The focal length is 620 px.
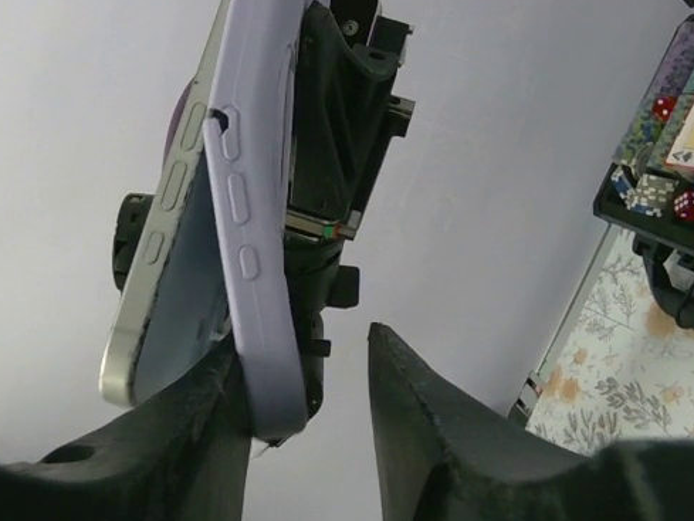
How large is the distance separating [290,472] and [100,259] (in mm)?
374

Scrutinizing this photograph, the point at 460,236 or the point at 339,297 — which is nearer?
the point at 339,297

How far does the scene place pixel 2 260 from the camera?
2.310 ft

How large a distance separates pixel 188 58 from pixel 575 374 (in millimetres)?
546

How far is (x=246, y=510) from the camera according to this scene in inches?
32.53

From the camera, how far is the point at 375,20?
32.2cm

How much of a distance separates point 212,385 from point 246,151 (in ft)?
0.141

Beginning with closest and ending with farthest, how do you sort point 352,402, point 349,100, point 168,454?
point 168,454 < point 349,100 < point 352,402

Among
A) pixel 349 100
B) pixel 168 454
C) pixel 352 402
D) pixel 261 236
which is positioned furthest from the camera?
pixel 352 402

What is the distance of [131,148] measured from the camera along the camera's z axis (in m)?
0.690

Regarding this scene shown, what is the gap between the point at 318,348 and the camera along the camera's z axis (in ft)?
1.182

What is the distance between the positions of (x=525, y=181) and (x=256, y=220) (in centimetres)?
69.8

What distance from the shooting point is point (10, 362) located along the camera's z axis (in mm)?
737

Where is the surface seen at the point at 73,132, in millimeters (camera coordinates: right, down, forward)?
(-310, -144, 677)

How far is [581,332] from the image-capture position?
689mm

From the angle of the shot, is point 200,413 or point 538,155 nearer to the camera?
point 200,413

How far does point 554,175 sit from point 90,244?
22.34 inches

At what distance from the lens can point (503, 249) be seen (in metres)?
0.782

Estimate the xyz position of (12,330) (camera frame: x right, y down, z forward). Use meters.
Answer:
(-0.410, 0.085, 0.727)

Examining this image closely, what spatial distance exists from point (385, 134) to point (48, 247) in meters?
0.559

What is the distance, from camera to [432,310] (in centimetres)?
79.1

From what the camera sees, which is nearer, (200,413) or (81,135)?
(200,413)

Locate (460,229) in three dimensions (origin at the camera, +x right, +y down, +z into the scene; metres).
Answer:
(0.139, -0.038, 0.767)
